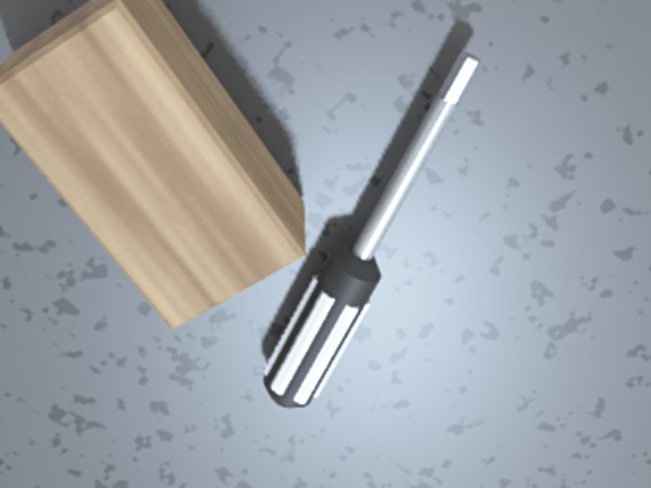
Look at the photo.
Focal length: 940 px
From the lens, point (65, 354) is about 0.227 m away.
From the lens, the screwdriver seen at (354, 267) is about 0.204 m away.
From the lens, the block seen at (149, 152) is about 0.174 m away.
